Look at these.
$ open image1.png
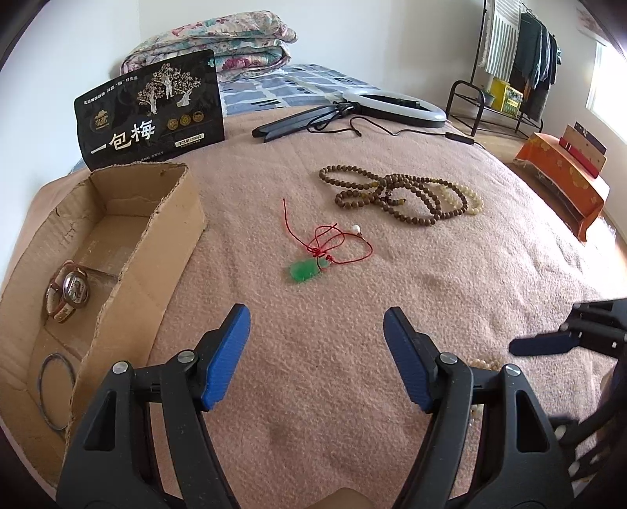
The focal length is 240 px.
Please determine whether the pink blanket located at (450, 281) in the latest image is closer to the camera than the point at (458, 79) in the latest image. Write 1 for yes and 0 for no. 1
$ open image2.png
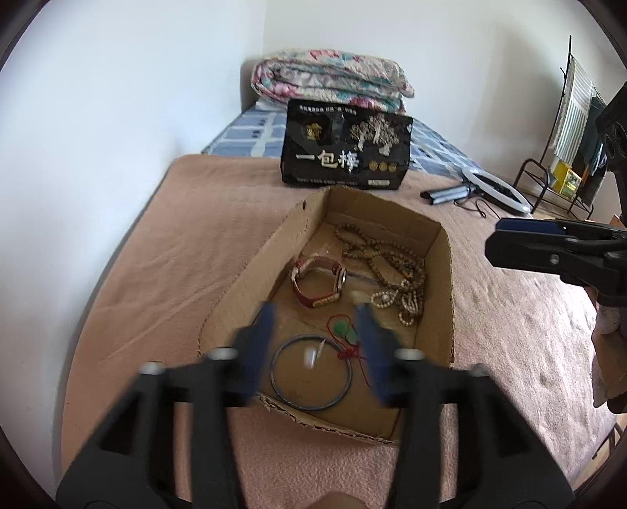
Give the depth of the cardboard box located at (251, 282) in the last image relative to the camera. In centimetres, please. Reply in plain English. The z-distance from the camera to the cardboard box located at (251, 282) in the last image is 19.8 cm.
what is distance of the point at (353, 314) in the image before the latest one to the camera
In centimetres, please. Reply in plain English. The point at (353, 314) in the image before the latest one appears at a camera distance of 15.5 cm.
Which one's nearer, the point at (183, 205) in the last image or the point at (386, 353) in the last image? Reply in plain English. Out of the point at (183, 205) in the last image and the point at (386, 353) in the last image, closest to the camera is the point at (386, 353) in the last image.
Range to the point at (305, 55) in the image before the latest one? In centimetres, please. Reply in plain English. The camera is separated from the point at (305, 55) in the image before the latest one by 114.3 cm.
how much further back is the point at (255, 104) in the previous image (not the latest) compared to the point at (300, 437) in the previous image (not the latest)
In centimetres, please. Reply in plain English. Measured from the camera, the point at (255, 104) in the previous image (not the latest) sits behind the point at (300, 437) in the previous image (not the latest) by 39.7 cm.
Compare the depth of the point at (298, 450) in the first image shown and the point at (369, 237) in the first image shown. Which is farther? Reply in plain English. Between the point at (298, 450) in the first image shown and the point at (369, 237) in the first image shown, the greater distance from the camera belongs to the point at (369, 237) in the first image shown.
